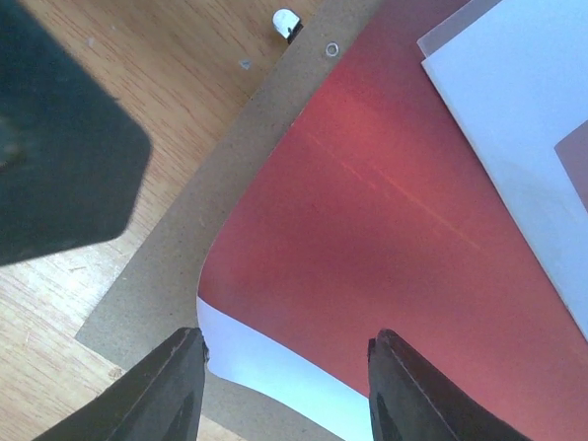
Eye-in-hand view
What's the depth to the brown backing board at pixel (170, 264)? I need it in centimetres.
That's 12.0cm.
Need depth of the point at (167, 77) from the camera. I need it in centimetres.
11.3cm, roughly.
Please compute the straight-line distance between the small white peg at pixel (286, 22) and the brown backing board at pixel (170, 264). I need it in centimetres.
8.2cm or so.
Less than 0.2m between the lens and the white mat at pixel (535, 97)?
yes
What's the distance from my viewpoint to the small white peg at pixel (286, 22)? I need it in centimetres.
The small white peg at pixel (286, 22) sits about 11.5cm away.
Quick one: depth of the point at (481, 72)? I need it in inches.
Close to 4.9in.
